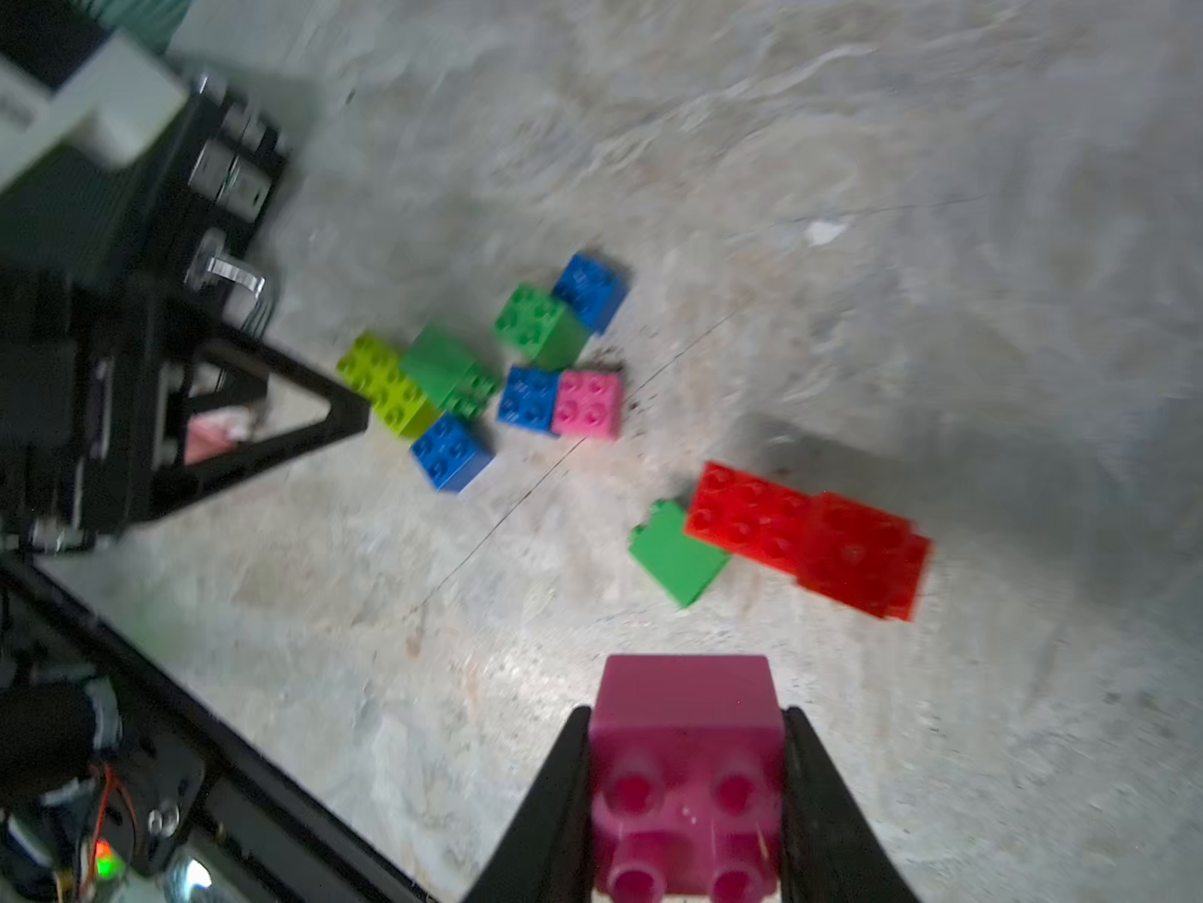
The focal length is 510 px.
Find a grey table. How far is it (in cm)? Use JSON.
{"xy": [1035, 390], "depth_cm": 25.8}
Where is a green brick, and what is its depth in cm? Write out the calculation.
Position in the image: (676, 559)
Endpoints: (646, 524), (708, 584)
Apparent size = √((708 - 646)² + (584 - 524)²) = 86 px
Physical size ≈ 4.0 cm
Depth = focal length × physical size / apparent size = 510 × 4.0 / 86 = 23.7 cm
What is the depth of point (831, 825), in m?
0.067
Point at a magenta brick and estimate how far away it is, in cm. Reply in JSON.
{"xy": [683, 773], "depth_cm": 7.9}
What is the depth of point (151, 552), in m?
0.335
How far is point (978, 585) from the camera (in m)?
0.248
